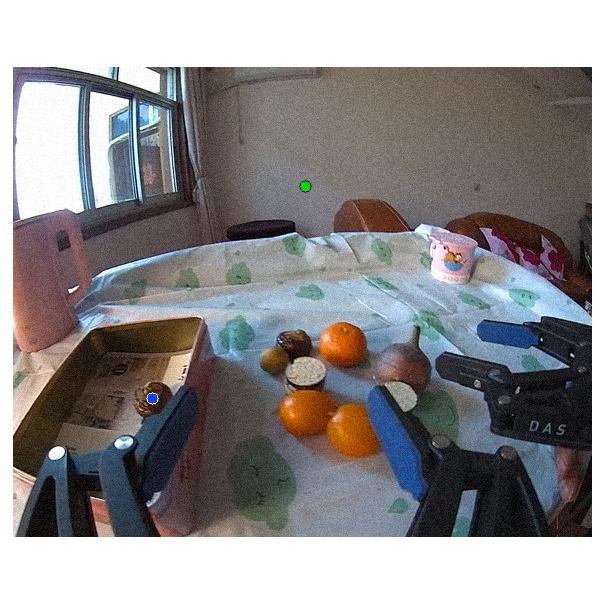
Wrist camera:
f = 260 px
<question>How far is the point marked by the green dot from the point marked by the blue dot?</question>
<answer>98.7 inches.</answer>
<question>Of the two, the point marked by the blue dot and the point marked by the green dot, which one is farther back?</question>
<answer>The point marked by the green dot.</answer>
